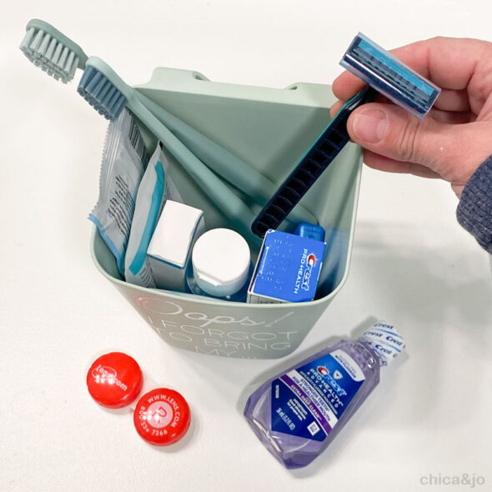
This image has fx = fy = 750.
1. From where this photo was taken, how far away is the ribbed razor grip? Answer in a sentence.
The z-distance from the camera to the ribbed razor grip is 0.362 metres.
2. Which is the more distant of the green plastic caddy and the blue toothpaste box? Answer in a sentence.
Of the green plastic caddy and the blue toothpaste box, the more remote from the camera is the green plastic caddy.
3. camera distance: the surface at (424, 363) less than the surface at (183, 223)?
No.
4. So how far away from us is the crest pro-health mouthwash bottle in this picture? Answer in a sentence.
The depth of the crest pro-health mouthwash bottle is 0.388 metres.
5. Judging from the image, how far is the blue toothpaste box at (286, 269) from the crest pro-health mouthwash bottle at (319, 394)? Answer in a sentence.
In the real scene, the blue toothpaste box at (286, 269) and the crest pro-health mouthwash bottle at (319, 394) are separated by 0.078 metres, point to point.
